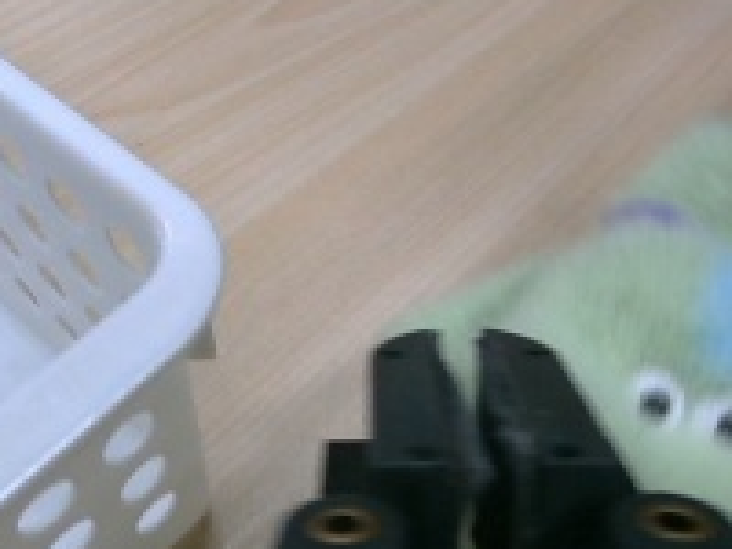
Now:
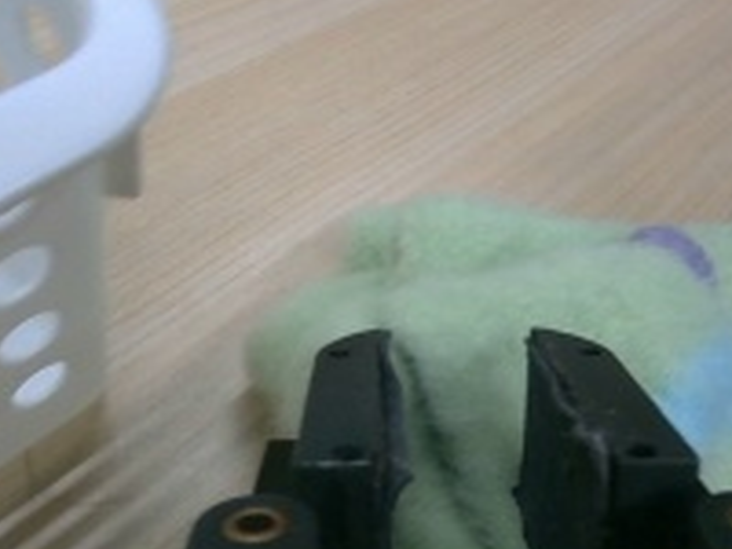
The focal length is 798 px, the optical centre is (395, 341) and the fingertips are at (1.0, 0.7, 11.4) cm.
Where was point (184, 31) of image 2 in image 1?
[236, 171]
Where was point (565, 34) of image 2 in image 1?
[579, 105]
